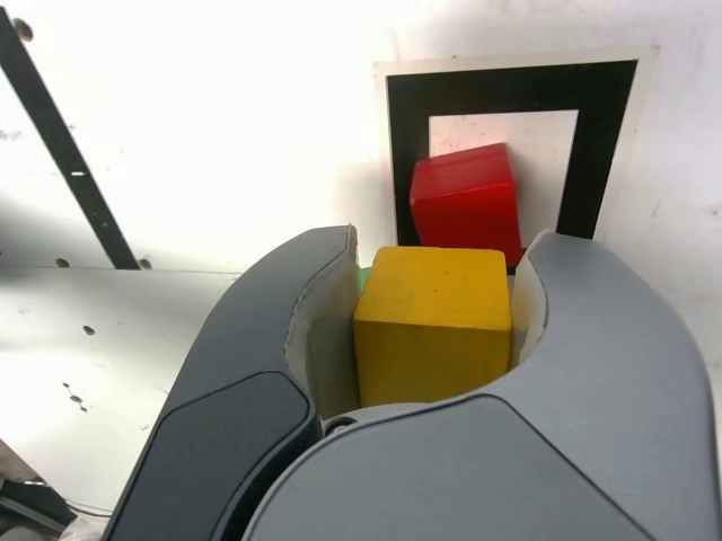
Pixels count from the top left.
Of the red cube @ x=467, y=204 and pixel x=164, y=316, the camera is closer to the red cube @ x=467, y=204.
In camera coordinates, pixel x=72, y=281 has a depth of 30.6 centimeters.
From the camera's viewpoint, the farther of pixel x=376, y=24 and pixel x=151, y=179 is pixel x=151, y=179.
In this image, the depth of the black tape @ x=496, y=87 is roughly 18.2 centimeters.
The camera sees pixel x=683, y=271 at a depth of 21.8 centimeters.
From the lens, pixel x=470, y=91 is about 18.5 centimeters away.
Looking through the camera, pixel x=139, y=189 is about 24.7 centimeters away.
